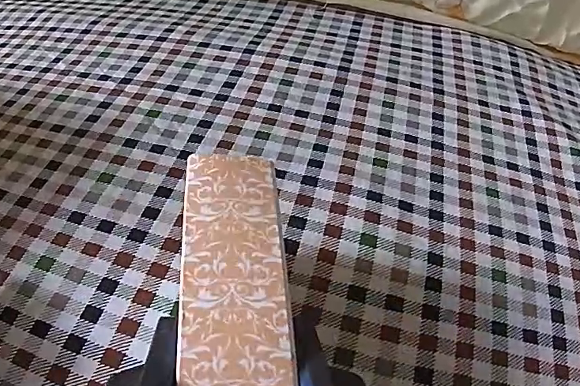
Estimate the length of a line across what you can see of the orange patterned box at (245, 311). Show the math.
True size ≈ 2.4 cm
Opposite edges: (178, 311), (290, 311)
Size in pixels = 290 − 178 = 112 px
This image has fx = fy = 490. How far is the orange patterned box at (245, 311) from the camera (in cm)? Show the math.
Distance = focal length × true size / size in pixels = 490 × 2.4 / 112 = 10.5 cm
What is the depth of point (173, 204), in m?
0.188
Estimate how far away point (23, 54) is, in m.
0.279
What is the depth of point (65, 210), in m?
0.186
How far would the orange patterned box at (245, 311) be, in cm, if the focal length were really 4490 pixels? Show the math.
Distance = focal length × true size / size in pixels = 4490 × 2.4 / 112 = 96.2 cm
